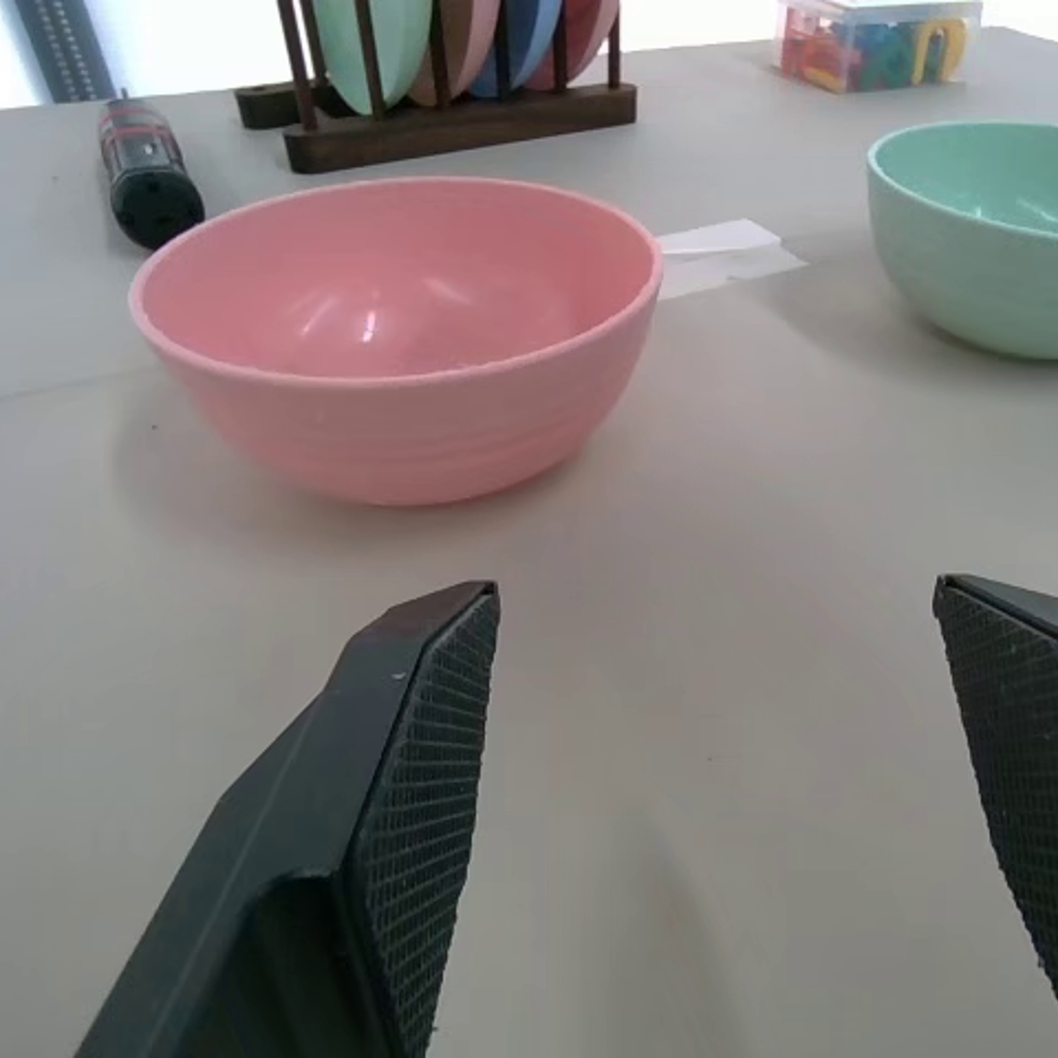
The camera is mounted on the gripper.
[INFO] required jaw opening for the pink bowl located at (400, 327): 11.9 centimeters
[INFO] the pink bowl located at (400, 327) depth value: 29.9 centimeters
